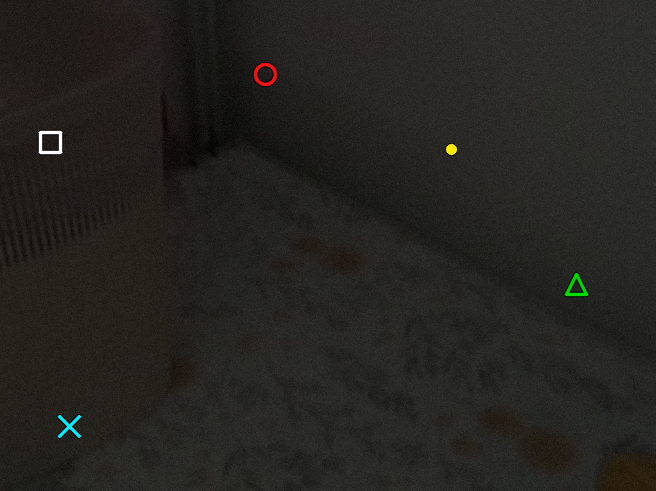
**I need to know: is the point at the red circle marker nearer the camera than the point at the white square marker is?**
No

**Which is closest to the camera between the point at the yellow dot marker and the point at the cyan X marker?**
point at the cyan X marker

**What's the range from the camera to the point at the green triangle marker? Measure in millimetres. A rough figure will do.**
848

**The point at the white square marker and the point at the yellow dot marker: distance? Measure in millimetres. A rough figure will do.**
461

